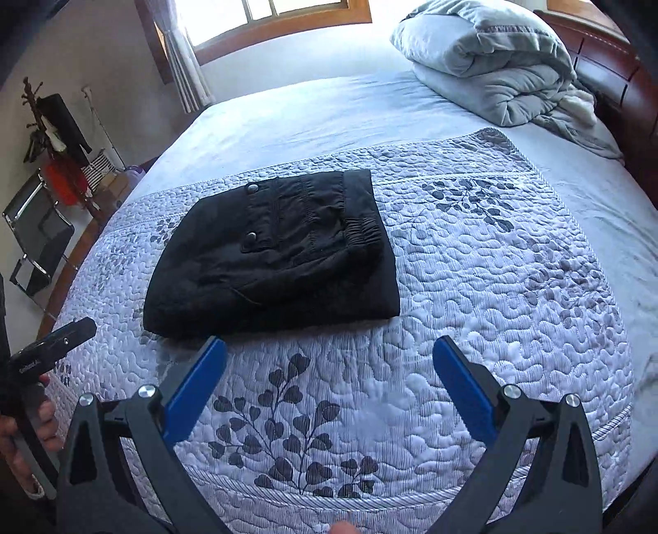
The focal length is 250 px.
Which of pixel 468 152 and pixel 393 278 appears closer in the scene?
pixel 393 278

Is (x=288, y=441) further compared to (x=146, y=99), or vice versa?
(x=146, y=99)

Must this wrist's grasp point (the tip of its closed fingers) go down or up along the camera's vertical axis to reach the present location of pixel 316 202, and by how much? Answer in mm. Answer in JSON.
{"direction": "up", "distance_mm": 114}

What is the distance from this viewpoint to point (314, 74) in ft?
4.48

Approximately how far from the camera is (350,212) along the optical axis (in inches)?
10.19

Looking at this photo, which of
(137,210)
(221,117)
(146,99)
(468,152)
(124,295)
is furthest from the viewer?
(146,99)

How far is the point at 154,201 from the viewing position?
0.56 meters

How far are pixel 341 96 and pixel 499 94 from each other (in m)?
0.57

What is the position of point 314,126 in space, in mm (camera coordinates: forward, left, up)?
(641, 49, 420)

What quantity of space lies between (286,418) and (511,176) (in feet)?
1.78

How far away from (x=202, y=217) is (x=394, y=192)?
306 millimetres

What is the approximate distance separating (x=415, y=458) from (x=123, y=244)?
71.9 centimetres

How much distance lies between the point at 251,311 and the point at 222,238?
9.5cm

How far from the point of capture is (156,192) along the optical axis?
23.76 inches

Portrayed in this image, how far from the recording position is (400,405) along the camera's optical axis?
218mm

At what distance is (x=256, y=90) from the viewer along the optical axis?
4.724ft

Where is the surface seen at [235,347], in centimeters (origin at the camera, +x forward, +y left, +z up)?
(28.5, 11.7, -9.3)

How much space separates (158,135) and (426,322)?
100.77 inches

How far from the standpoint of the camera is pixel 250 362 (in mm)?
271

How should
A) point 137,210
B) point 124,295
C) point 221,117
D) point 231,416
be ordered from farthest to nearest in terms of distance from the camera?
point 221,117 > point 137,210 > point 124,295 > point 231,416

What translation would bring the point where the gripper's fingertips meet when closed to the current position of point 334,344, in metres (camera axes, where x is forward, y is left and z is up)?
(0.139, -0.003, -0.043)

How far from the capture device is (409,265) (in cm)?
30.8

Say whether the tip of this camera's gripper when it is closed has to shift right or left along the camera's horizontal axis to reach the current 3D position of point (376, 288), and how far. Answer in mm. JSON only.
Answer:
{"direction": "right", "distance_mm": 45}

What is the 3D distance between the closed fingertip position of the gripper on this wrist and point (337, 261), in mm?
124

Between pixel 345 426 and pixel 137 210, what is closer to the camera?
pixel 345 426

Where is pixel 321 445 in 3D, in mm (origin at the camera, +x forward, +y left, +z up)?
(208, 9, -173)

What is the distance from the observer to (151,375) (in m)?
0.25
